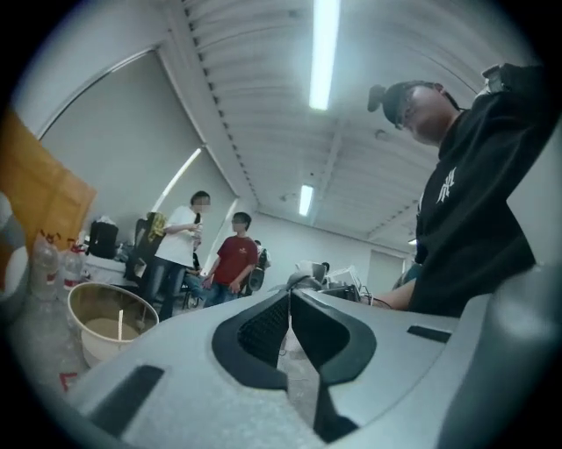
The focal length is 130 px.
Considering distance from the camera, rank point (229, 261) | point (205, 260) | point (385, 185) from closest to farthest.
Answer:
point (229, 261)
point (385, 185)
point (205, 260)

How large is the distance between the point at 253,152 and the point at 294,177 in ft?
3.350

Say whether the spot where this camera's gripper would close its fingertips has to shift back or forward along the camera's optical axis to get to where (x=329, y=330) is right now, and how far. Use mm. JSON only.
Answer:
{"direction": "back", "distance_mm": 36}

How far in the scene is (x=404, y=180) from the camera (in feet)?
5.887

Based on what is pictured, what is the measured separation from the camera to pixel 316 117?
1475 mm

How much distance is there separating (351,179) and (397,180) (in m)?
0.847

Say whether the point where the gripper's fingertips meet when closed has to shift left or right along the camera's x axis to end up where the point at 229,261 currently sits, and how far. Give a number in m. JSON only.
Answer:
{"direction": "left", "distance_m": 0.653}

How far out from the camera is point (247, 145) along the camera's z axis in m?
2.290

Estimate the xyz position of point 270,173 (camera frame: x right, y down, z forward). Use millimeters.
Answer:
(-308, -1187, 2906)

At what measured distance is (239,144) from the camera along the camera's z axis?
232.2 centimetres

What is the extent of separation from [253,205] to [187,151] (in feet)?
8.740

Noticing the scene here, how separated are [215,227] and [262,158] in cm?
198.6

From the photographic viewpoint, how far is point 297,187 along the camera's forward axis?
309.2 centimetres

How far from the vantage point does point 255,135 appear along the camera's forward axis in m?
2.034

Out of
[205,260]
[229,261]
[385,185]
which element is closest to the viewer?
[229,261]

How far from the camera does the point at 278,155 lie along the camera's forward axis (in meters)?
2.344

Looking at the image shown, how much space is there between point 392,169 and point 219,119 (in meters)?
3.045

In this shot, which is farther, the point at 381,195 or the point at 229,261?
the point at 381,195

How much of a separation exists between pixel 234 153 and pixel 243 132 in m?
0.632

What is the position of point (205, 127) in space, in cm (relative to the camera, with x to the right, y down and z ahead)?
(-132.7, -165.1, 174.5)

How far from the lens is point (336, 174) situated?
2.345 m

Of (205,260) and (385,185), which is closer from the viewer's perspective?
(385,185)

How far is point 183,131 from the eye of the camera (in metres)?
1.600

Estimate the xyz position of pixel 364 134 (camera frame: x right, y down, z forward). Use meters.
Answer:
(1.107, -1.245, 1.444)

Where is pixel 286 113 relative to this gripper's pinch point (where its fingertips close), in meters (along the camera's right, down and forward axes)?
(0.025, -1.615, 1.418)

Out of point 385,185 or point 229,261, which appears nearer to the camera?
point 229,261

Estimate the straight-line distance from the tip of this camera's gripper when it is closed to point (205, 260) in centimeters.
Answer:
348.2
